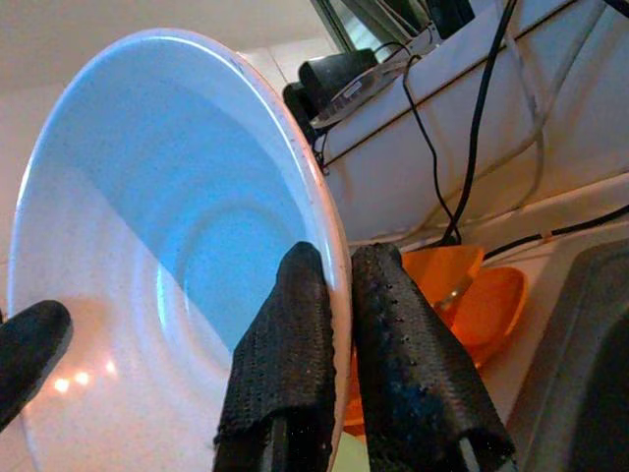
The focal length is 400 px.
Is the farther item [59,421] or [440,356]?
[59,421]

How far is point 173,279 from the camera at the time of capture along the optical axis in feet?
0.597

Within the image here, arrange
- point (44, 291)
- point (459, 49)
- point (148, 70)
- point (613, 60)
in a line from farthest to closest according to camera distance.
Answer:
1. point (459, 49)
2. point (613, 60)
3. point (44, 291)
4. point (148, 70)

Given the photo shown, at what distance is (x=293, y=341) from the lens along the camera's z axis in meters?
0.062

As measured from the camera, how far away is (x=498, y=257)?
0.448 metres

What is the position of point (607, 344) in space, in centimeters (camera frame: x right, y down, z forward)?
(19.2, 7.2, 25.4)

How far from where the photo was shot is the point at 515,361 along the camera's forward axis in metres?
0.283

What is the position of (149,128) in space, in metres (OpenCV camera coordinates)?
(-0.064, -0.042, 0.154)

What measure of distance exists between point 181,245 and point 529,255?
1.208ft

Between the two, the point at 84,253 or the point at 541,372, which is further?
the point at 541,372

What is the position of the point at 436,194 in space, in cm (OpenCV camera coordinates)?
(15.4, -4.9, 48.6)

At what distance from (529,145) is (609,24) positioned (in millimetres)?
115

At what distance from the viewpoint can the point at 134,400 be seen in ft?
0.560

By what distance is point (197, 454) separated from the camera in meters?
0.149

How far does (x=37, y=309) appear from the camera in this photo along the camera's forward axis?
0.174 meters

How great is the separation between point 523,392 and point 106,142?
27.8 cm

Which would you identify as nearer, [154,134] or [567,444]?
[154,134]

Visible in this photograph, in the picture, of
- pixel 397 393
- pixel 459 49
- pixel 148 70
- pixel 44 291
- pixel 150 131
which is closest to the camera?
pixel 397 393

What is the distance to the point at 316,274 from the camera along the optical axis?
0.078m

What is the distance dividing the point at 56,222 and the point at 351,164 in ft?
1.409

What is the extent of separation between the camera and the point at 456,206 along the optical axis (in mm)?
468

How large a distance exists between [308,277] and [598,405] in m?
0.242

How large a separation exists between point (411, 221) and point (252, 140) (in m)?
0.436
